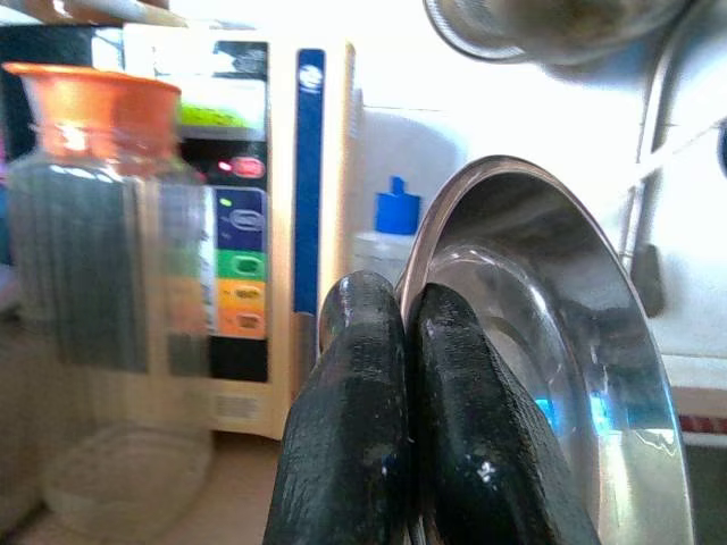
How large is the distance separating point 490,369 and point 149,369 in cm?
23.7

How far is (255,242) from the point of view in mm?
282

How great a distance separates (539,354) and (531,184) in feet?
0.249

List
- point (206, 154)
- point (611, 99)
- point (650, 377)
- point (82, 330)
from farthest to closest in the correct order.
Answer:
point (611, 99)
point (206, 154)
point (82, 330)
point (650, 377)

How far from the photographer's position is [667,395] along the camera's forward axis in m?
0.184

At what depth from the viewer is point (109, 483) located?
256mm

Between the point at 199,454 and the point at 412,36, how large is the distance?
391mm

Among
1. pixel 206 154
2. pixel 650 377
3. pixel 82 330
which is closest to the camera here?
pixel 650 377

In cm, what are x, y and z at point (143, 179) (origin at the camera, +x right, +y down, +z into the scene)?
(-11.0, -4.7, 22.9)

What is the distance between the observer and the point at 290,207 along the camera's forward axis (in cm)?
27.7

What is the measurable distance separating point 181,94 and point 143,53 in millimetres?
50

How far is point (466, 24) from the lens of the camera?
0.393 m

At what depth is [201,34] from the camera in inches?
10.21

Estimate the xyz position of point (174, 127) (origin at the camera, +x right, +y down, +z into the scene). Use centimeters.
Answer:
(-10.0, -7.8, 24.2)

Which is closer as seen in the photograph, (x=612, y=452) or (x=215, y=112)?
(x=612, y=452)

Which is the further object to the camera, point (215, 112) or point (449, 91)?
point (449, 91)

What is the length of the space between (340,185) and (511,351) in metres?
0.143

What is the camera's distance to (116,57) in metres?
0.270

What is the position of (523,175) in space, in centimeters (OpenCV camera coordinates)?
(5.7, -3.5, 16.2)

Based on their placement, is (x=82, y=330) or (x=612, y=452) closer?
(x=612, y=452)

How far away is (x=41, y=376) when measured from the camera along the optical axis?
0.771ft

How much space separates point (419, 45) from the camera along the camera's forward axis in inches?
16.67

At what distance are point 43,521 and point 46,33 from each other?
0.283 m
